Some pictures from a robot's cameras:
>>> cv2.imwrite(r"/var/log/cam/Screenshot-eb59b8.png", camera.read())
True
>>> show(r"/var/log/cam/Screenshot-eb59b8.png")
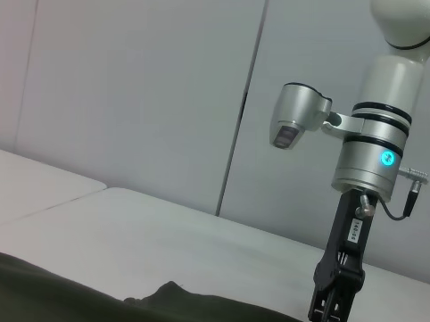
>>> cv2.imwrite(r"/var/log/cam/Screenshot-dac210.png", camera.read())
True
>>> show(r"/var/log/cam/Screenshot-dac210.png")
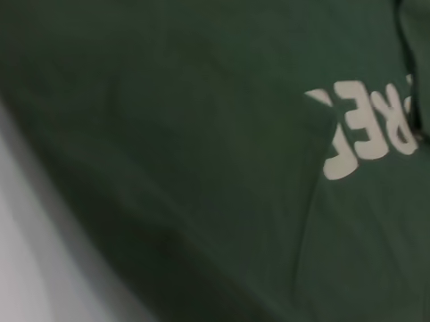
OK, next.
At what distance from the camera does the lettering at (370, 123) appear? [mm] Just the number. 353
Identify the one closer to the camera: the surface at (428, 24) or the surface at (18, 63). surface at (18, 63)
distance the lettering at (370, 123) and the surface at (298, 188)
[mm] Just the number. 101
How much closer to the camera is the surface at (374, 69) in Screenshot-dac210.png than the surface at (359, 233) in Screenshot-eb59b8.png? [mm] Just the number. 89
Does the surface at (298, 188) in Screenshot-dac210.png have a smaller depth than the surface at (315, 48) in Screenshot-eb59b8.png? Yep.
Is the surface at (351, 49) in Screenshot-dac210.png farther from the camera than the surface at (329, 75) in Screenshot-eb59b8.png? Nope.
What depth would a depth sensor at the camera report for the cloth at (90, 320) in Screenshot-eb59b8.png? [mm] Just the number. 457
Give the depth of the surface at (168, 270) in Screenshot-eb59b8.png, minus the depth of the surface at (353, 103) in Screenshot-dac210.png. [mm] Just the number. 264
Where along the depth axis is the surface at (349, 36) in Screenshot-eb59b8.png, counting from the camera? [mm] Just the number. 757
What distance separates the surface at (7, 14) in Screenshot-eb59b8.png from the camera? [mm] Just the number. 906
